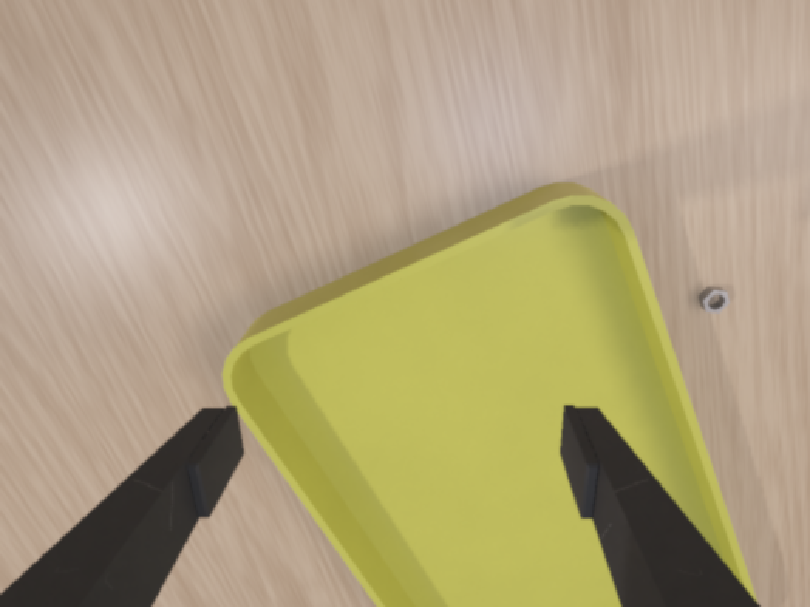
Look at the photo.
Relative to the jaws and in their own frame, the tray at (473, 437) is 1.0 inches right, 3.2 inches down and 4.4 inches forward.
Seen from the wrist camera, the nut is offset from the fingertips by 4.9 inches right.
Aiming the end effector at the spot at (330, 81) requires, in the camera image, a move up.
For the fingertips to be even with the nut, the arm must advance 4.4 inches.
Pointing the fingers straight at the spot at (379, 203) calls for a shift of 0.6 inches left and 1.1 inches up.
The axial distance from the jaws to the spot at (330, 81) is 4.4 inches.
Relative to the end effector, the spot at (330, 81) falls on the left.
